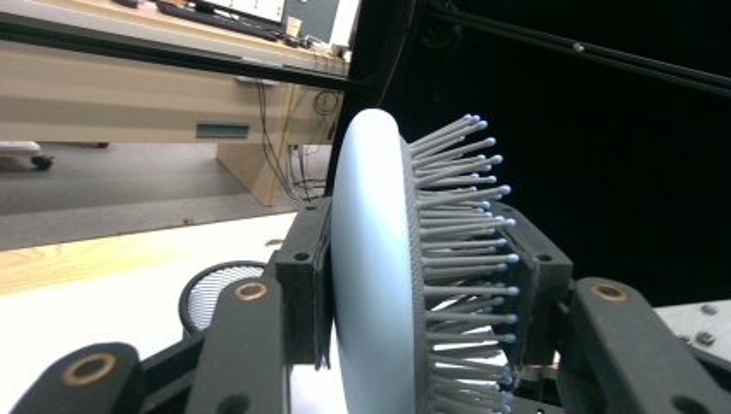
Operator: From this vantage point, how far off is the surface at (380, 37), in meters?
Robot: 1.376 m
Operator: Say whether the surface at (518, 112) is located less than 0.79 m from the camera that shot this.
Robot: no
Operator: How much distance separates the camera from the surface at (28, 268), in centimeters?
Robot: 36.9 cm
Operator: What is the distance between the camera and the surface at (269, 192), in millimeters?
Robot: 1772 mm
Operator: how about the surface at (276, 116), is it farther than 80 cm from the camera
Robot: yes
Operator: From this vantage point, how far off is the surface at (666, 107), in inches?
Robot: 37.1 in
